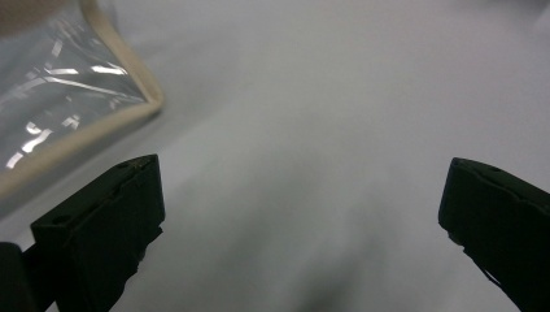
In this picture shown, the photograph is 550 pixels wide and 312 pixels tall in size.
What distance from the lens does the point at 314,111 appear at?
0.178 metres

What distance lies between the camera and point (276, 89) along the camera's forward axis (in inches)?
7.39

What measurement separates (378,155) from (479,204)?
0.087 metres

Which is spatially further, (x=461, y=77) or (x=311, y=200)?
(x=461, y=77)

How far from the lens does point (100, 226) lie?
63mm

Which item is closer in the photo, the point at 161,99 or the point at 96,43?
the point at 161,99

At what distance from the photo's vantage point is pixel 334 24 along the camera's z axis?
0.773 ft

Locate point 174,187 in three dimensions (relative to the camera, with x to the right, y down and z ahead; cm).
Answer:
(-5.1, 1.6, 14.3)

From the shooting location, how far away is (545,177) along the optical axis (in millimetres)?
158

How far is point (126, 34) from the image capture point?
21.5 centimetres

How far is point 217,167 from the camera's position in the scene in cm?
15.1

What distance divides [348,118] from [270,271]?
0.102 m

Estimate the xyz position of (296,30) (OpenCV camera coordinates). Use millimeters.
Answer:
(18, -102, 228)

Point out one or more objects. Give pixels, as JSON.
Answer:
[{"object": "clear bag", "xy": [52, 85]}]

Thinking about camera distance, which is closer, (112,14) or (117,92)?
(117,92)

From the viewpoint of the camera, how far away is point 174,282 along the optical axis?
0.389 feet

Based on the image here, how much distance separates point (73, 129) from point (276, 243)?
5.08 inches

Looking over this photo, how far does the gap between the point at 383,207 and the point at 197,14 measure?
0.209m
